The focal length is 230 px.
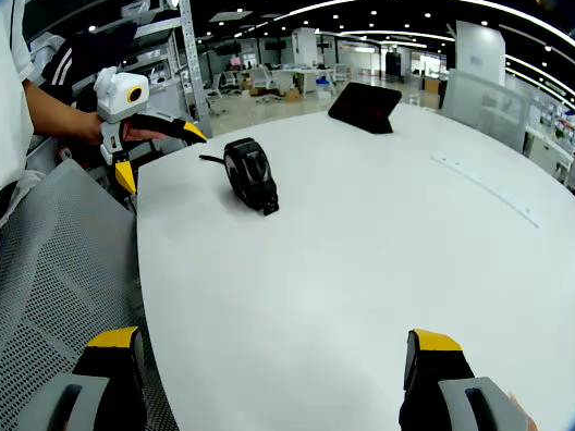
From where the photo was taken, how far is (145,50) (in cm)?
95.0

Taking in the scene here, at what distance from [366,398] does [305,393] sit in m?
0.047

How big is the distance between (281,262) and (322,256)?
4.4cm

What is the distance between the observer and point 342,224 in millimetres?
276

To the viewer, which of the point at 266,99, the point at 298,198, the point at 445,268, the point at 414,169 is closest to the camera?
the point at 445,268

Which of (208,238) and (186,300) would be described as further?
(208,238)

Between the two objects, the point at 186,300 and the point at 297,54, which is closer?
the point at 186,300

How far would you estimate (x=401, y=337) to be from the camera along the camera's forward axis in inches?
6.30

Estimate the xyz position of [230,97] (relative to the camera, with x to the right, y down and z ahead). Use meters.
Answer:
(-1.237, -2.627, 4.527)

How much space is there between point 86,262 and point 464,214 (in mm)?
497

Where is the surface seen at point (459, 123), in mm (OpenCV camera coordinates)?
(670, -355, 660)

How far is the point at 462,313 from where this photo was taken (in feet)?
0.535

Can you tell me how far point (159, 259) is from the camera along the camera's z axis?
9.74 inches

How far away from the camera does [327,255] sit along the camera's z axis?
240mm

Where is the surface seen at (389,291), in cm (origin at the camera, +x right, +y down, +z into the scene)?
(9.8, 7.2, 19.8)

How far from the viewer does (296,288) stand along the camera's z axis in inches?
8.27

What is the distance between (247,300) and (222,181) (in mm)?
242

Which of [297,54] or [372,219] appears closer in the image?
[372,219]

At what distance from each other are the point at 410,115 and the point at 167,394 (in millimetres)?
916

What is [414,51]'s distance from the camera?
13.201ft

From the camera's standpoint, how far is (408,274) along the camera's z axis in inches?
8.27

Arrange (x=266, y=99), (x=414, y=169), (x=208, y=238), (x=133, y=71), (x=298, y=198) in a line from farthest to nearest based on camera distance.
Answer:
(x=266, y=99)
(x=133, y=71)
(x=414, y=169)
(x=298, y=198)
(x=208, y=238)

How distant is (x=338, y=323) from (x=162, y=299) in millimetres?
173
